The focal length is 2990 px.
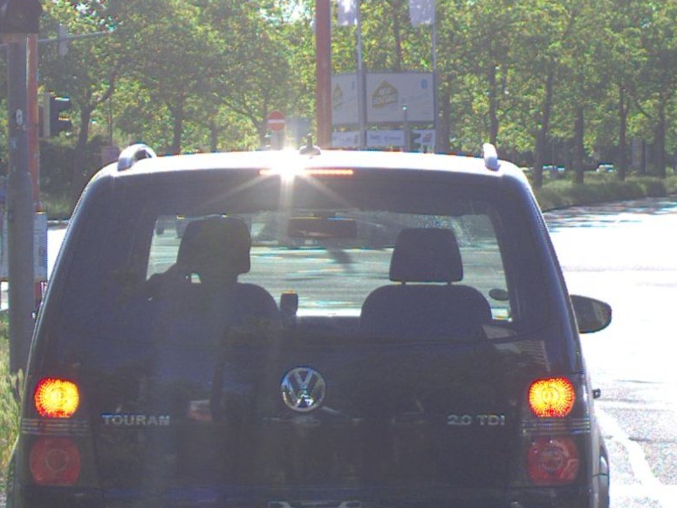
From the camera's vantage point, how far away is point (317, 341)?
32.6 ft

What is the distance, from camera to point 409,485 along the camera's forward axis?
8056mm

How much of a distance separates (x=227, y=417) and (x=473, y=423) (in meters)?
0.66

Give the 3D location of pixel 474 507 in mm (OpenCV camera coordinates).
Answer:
(361, 670, 7971)

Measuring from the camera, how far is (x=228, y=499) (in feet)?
26.3

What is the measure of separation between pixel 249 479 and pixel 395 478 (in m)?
0.39

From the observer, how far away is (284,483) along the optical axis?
26.5 feet

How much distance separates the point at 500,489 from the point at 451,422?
10.3 inches

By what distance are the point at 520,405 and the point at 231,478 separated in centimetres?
83

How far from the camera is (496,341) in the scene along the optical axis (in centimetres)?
804

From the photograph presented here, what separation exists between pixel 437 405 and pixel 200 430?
638 mm

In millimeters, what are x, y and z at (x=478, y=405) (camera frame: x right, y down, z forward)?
(375, 401, 7990)

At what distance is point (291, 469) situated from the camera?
800 centimetres

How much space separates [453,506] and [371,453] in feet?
0.90

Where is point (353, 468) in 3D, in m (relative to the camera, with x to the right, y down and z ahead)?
(0.04, 0.57, 8.01)

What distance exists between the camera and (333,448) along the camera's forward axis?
8.02m

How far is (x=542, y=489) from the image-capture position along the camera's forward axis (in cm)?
804

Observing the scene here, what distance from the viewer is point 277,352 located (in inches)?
384
